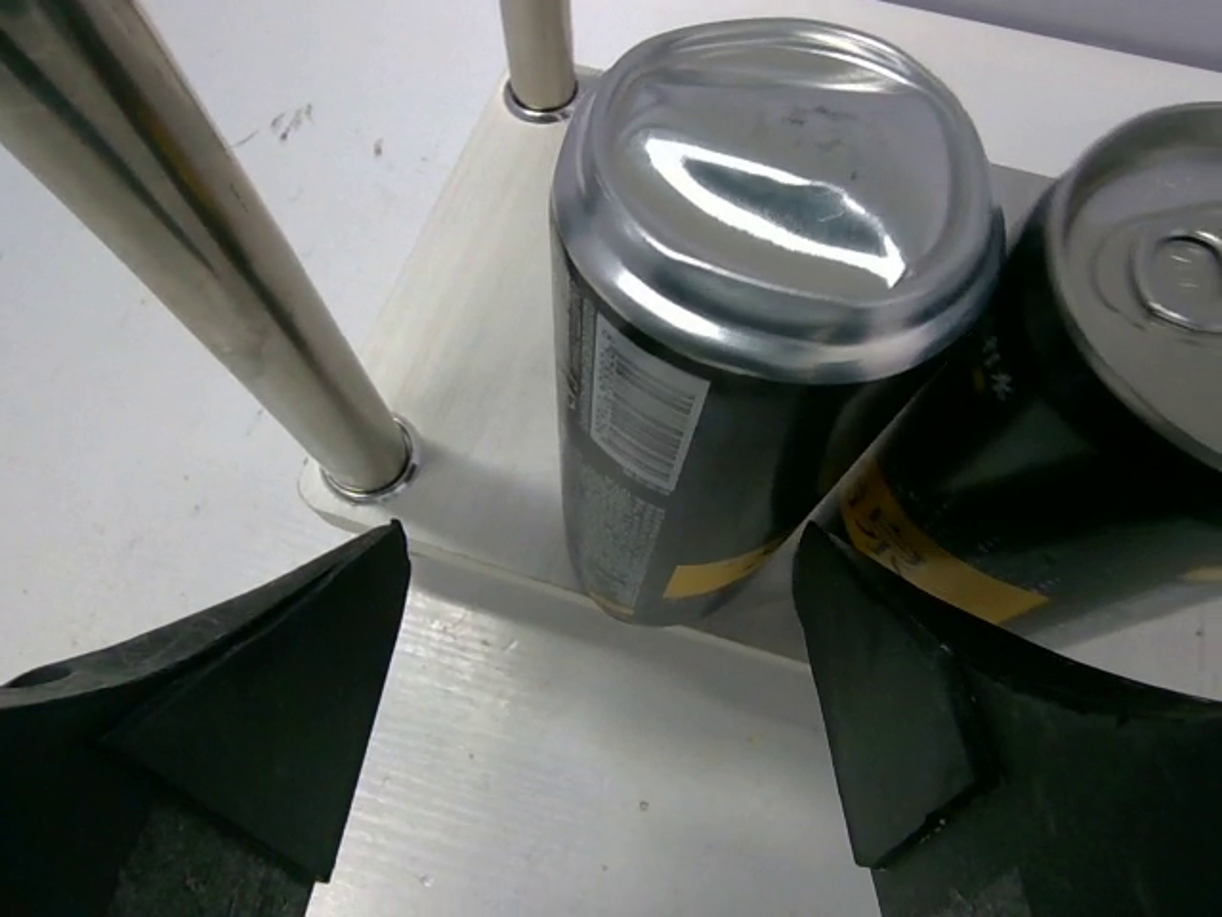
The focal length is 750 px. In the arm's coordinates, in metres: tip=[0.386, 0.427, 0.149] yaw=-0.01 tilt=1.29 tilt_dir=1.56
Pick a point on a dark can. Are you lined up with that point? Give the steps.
Dark can: at (778, 230)
Going straight down, the gripper lands at: (600, 547)
Error right in the picture ≈ 0.025 m
Error up in the picture ≈ 0.013 m
Picture right, in the arm's axes = (cos(yaw), sin(yaw)) = (cos(-0.01), sin(-0.01)) = (1.000, -0.010)
Picture up, in the arm's axes = (-sin(yaw), cos(yaw)) = (0.010, 1.000)
Move = error right * picture right + error up * picture up = 0.025 * (1.000, -0.010) + 0.013 * (0.010, 1.000) = (0.025, 0.013) m
Goal = tip + move = (0.386, 0.427) + (0.025, 0.013) = (0.411, 0.440) m
Length of the move = sqrt(0.025^2 + 0.013^2) = 0.028 m
Lined up (within 0.02 m)? 0.028 >= 0.02, so no
